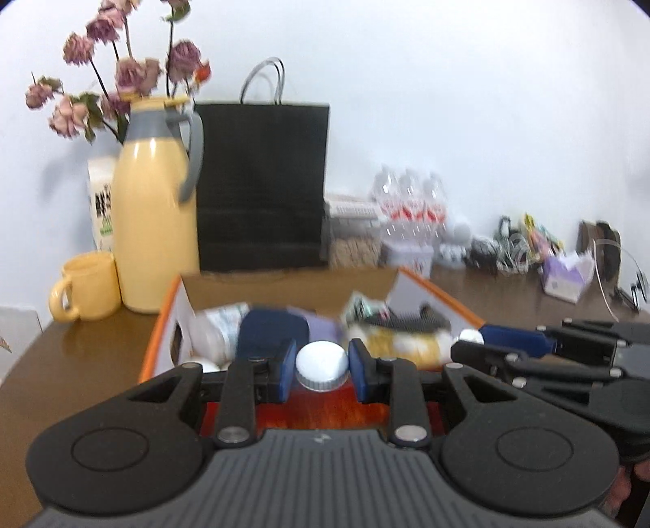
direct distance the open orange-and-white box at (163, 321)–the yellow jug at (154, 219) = 0.178 m
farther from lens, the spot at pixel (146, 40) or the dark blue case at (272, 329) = the spot at pixel (146, 40)
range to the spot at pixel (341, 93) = 0.585 m
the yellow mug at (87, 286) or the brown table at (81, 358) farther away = the yellow mug
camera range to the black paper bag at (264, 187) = 0.524 m
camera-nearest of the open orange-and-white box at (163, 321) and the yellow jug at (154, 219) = the open orange-and-white box
